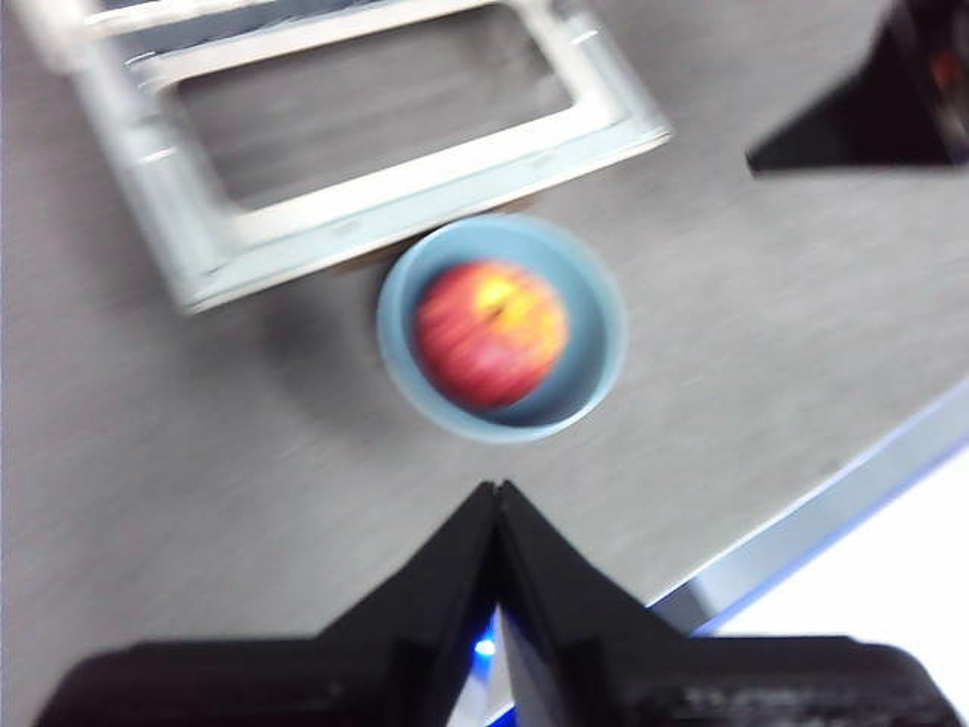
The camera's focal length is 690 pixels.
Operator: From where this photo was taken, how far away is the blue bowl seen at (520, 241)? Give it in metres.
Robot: 0.37 m
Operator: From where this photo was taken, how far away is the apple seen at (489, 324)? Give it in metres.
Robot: 0.33 m
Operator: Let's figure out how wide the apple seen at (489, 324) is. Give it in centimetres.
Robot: 8 cm
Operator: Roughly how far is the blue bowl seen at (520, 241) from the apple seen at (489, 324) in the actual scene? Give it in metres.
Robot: 0.06 m
